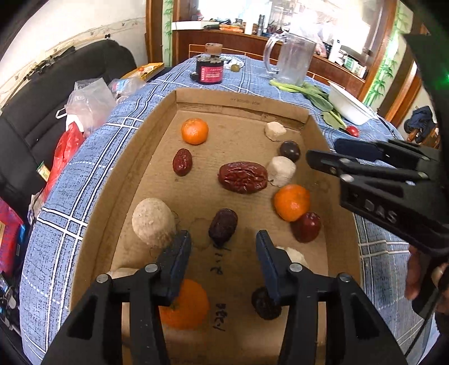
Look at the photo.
### Please tell me how long the wrinkled dark date at pixel 244,178 is.
43 mm.

### width of the wrinkled dark date at pixel 244,178?
28 mm.

### Could you check which is nearer to the camera, the wrinkled dark date at pixel 244,178 or the cardboard tray?
The wrinkled dark date.

